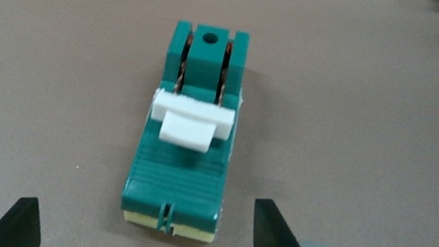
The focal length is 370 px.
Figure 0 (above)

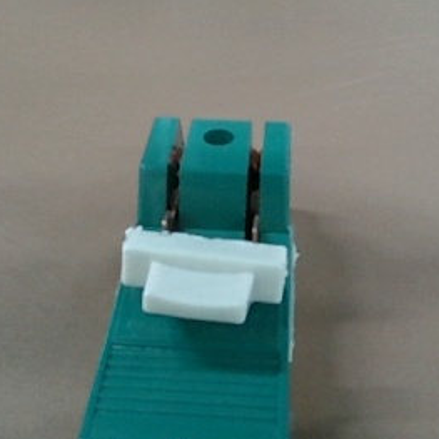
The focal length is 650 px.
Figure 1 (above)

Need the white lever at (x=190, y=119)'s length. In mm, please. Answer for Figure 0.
Around 38 mm.
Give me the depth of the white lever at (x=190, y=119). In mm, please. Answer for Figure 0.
Around 165 mm.
